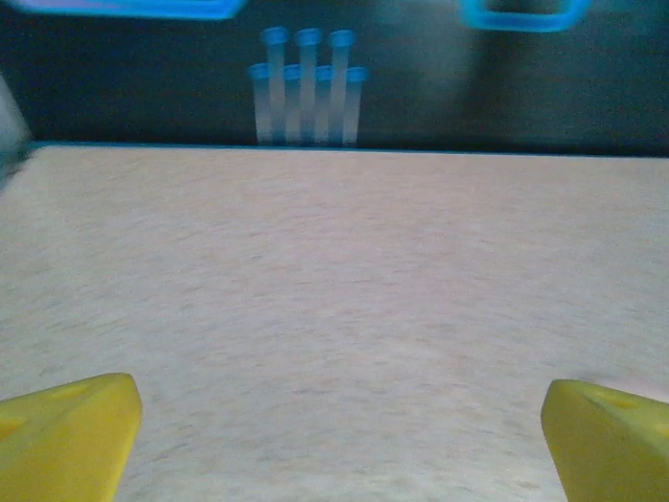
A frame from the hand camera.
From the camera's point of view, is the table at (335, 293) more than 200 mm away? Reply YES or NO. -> YES
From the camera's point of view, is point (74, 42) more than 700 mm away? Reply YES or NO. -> NO
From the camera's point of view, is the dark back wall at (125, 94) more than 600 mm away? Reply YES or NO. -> NO
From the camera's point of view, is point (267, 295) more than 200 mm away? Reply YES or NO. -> YES
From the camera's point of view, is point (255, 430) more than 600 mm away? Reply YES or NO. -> NO
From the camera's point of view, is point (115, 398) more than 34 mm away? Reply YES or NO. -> YES
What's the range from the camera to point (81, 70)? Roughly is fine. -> 464 mm
